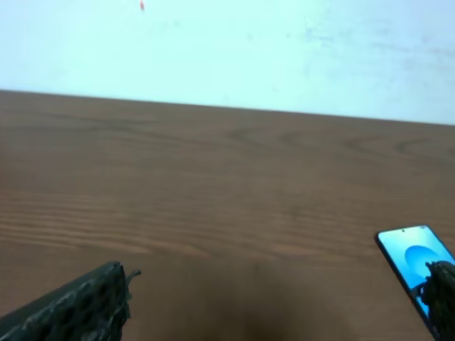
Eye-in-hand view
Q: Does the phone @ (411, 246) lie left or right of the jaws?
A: Right
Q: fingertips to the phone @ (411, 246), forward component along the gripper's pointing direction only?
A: 208 millimeters
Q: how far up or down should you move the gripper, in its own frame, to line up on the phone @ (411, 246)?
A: Down by 161 millimeters
